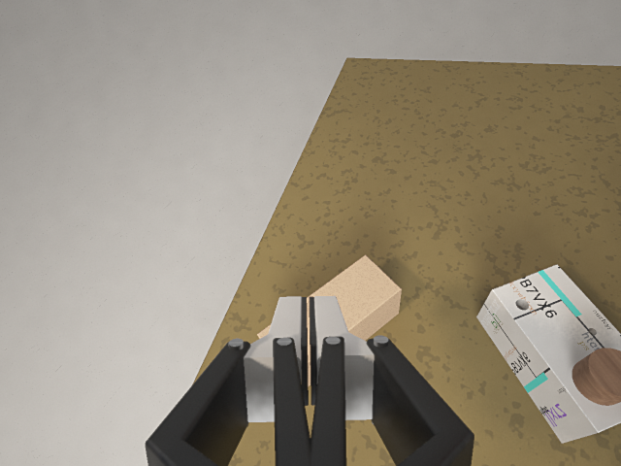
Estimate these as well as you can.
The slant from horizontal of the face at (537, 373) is 90 deg.
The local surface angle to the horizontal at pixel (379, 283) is 0 deg.
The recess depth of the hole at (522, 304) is 1 centimetre.
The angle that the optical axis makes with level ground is 53 deg.
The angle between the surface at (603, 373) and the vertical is 90 deg.
